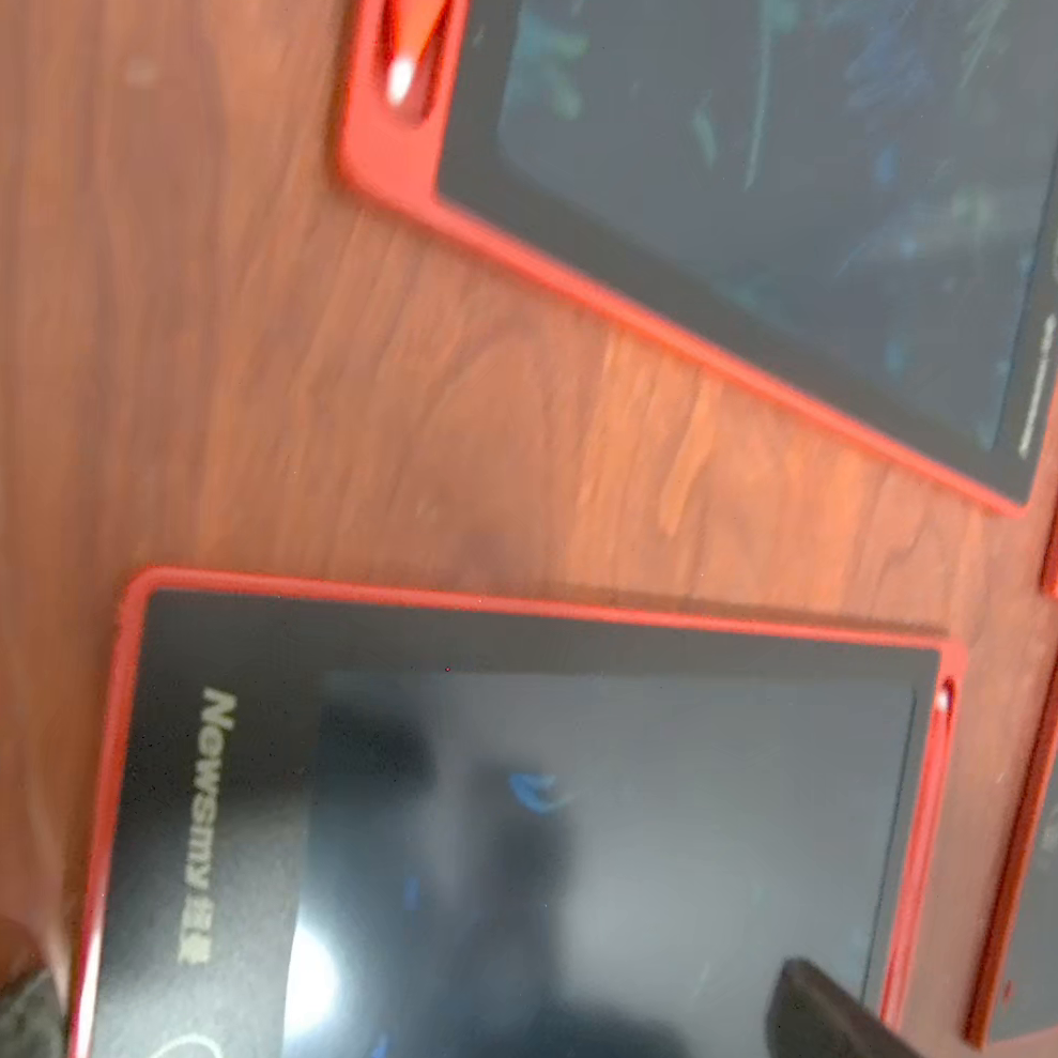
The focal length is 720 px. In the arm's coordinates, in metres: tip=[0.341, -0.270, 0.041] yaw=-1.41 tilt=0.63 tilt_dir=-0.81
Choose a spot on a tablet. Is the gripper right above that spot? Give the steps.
Tablet: pixel (484, 838)
Spot straight below the gripper: (358, 907)
Gap right in the picture ≈ 0.024 m
Gap up in the picture ≈ 0.004 m
Picture right, in the arm's axes = (cos(yaw), sin(yaw)) = (cos(-1.41), sin(-1.41)) = (0.160, -0.987)
Picture up, in the arm's axes = (-sin(yaw), cos(yaw)) = (0.987, 0.160)
Move = gap right × picture right + gap up × picture up = 0.024 × (0.160, -0.987) + 0.004 × (0.987, 0.160) = (0.008, -0.023) m
New position = tip + move = (0.341, -0.270) + (0.008, -0.023) = (0.349, -0.293) m
Distance to move = √(0.008² + (-0.023)²) = 0.024 m
Lined up (within 0.02 m)? 0.024 ≥ 0.02, so no
